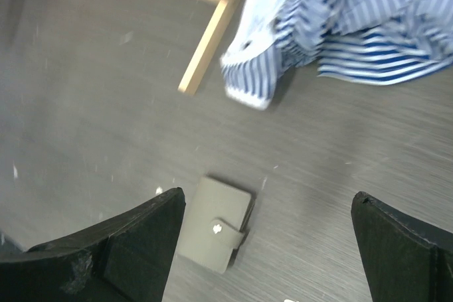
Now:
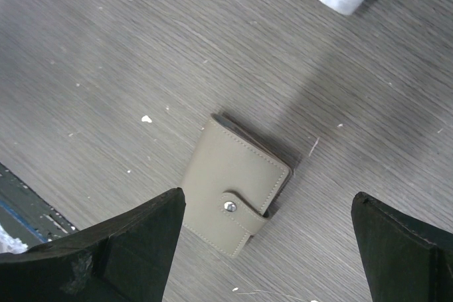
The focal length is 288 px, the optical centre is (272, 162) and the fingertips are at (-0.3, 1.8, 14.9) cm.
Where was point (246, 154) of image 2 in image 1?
[224, 192]
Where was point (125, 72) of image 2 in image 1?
[146, 164]
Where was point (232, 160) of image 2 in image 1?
[216, 198]
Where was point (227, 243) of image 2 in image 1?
[216, 261]
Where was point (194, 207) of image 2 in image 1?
[191, 238]
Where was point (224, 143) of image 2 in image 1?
[211, 188]
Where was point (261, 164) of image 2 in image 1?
[234, 196]
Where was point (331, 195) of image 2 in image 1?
[283, 212]
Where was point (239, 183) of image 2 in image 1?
[221, 212]
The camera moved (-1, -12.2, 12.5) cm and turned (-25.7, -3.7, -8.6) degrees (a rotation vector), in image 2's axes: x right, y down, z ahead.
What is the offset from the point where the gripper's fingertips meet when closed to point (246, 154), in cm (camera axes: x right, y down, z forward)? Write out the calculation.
Match in image 1: (224, 192)
Lens distortion: small
Without the rotation = (224, 192) rotated by (25.7, 3.7, 8.6) degrees = (247, 53)
Disparity in y = 53 - 154 = -101 px
Pixels from centre = 53 - 162 = -109 px
Depth = (focal length * move down - pixels from centre * move ahead) / disparity = (288 * (-12.2) - (-109) * 12.5) / (-101) = (-3513.6 - (-1362.5)) / (-101) = -2151.1 / (-101) = 21.3 cm
Right of the camera = (x - centre x) * depth / focal length = (246 - 272) * 21.3 / 288 = -1.9 cm
Down from the camera = (y - centre y) * depth / focal length = (154 - 162) * 21.3 / 288 = -0.6 cm
From the fingertips = (right, down, depth) - fingertips = (-1.9, -0.6, 21.3) - (-0.3, 1.8, 14.9) = (-1.6, -2.4, 6.4) cm
Would closing now pinch that exact spot? no
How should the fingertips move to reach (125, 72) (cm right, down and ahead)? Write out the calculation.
Match in image 1: (146, 164)
Lens distortion: small
Without the rotation = (146, 164) rotated by (25.7, 3.7, 8.6) degrees = (166, 8)
Disparity in y = 8 - 72 = -64 px
Pixels from centre = 8 - 162 = -154 px
Depth = (focal length * move down - pixels from centre * move ahead) / disparity = (288 * (-12.2) - (-154) * 12.5) / (-64) = (-3513.6 - (-1925)) / (-64) = -1588.6 / (-64) = 24.8 cm
Right of the camera ≈ -12.8 cm
Down from the camera ≈ -7.9 cm
From the fingertips = (right, down, depth) - fingertips = (-12.8, -7.9, 24.8) - (-0.3, 1.8, 14.9) = (-12.5, -9.7, 9.9) cm
Would closing now pinch that exact spot? no
